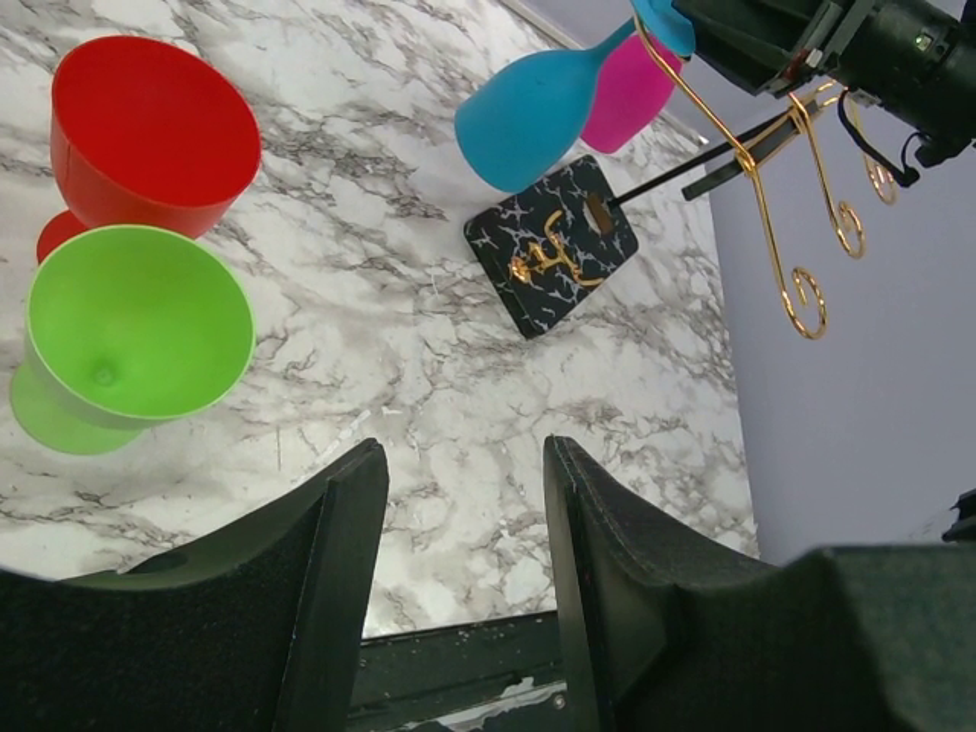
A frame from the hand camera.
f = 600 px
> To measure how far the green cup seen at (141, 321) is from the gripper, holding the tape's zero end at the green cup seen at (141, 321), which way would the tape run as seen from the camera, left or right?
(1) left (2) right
2
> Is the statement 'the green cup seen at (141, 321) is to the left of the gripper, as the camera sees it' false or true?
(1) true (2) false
1
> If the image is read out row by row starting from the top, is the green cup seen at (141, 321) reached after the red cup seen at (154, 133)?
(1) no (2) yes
2
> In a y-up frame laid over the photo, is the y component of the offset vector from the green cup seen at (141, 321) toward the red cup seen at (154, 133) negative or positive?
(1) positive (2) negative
1
